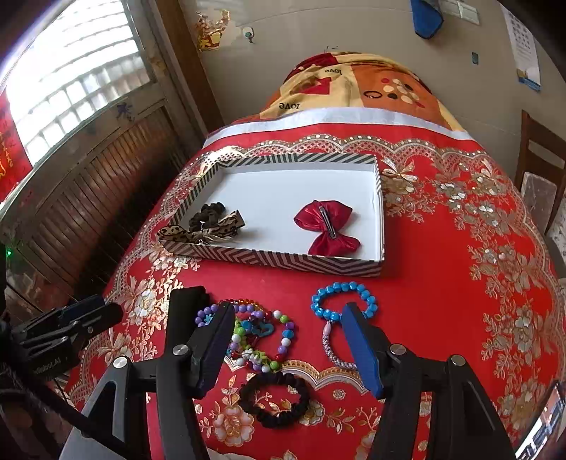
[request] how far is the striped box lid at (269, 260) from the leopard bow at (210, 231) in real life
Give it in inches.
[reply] 4.5 inches
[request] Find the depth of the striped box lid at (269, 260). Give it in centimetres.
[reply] 26.4 centimetres
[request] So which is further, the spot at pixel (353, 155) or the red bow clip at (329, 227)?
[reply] the spot at pixel (353, 155)
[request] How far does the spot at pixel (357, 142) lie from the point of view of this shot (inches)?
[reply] 15.2 inches
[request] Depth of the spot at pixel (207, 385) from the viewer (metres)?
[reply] 0.065 metres
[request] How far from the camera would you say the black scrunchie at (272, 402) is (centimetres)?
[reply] 18.0 centimetres
